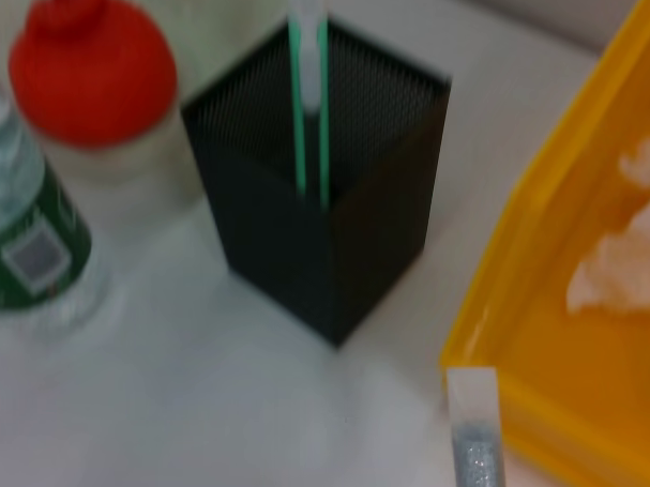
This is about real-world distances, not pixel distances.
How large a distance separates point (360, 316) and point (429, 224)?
69mm

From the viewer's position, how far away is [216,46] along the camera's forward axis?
40.6 centimetres

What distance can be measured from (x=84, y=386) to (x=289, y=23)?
0.183m

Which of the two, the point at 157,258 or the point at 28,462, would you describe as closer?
the point at 28,462

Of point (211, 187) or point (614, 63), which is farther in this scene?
point (211, 187)

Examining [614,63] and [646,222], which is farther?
[646,222]

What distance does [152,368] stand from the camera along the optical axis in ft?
0.979

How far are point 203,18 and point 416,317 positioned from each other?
9.47 inches

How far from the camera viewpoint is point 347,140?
0.983ft

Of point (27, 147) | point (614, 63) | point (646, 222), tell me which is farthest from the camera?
point (646, 222)

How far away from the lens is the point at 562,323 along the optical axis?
0.977 ft

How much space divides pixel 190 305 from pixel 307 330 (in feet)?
0.194

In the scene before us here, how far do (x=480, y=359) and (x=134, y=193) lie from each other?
8.33 inches

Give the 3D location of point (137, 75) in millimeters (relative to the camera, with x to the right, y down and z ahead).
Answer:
(-100, -90, 349)

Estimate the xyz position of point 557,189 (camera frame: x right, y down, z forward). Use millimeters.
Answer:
(73, -17, 205)

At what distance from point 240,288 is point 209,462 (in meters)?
0.084

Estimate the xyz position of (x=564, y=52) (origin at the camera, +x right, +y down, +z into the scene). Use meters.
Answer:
(0.145, -0.115, 0.396)

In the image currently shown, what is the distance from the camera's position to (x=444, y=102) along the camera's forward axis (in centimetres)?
23.9

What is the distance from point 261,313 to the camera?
0.311 meters

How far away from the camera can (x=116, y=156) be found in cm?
36.4

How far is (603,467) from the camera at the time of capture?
8.80 inches

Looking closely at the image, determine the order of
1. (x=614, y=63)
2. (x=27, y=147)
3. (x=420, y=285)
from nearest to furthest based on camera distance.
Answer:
(x=614, y=63) → (x=27, y=147) → (x=420, y=285)

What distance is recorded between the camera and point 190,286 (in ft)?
1.053
